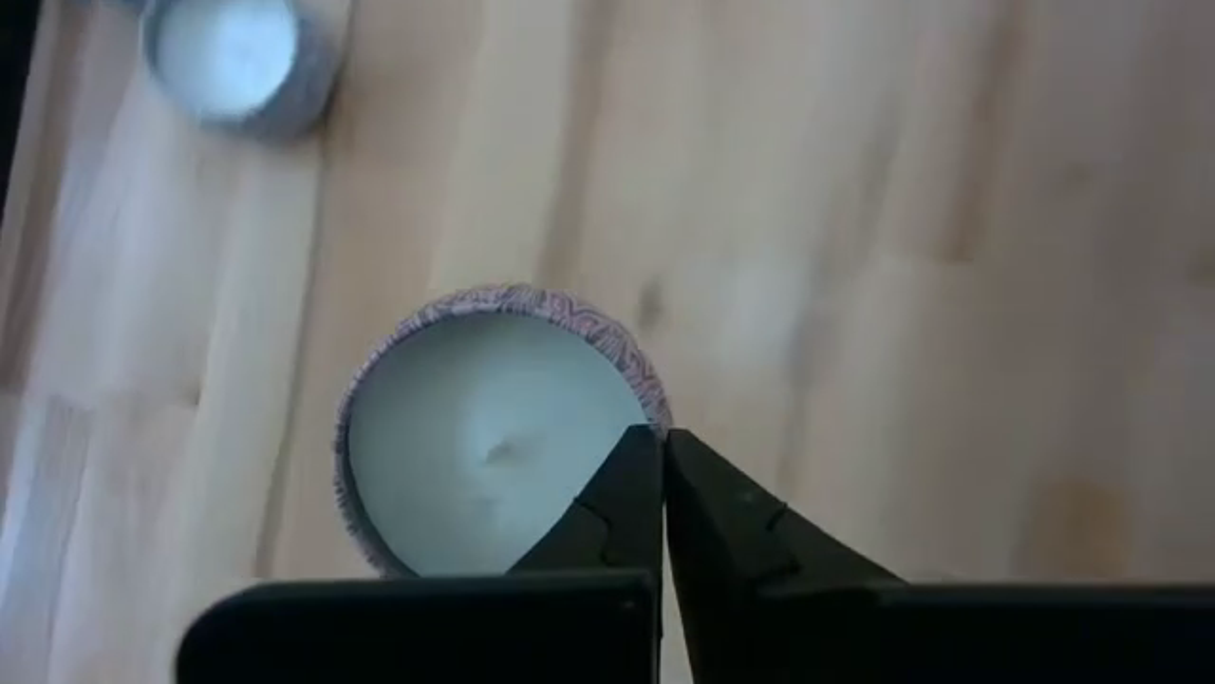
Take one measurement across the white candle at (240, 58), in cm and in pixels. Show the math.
Physical span ≈ 5.3 cm
Opposite edges: (156, 58), (293, 58)
Apparent span = 293 - 156 = 137 px
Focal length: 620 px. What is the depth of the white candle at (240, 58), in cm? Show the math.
Depth = focal length · physical span / apparent span = 620 · 5.3 / 137 = 24.0 cm
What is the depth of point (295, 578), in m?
0.264
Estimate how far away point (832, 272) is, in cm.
25.7
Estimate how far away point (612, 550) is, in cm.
6.5
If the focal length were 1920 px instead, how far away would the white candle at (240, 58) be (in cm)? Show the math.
Depth = focal length · physical span / apparent span = 1920 · 5.3 / 137 = 74.3 cm
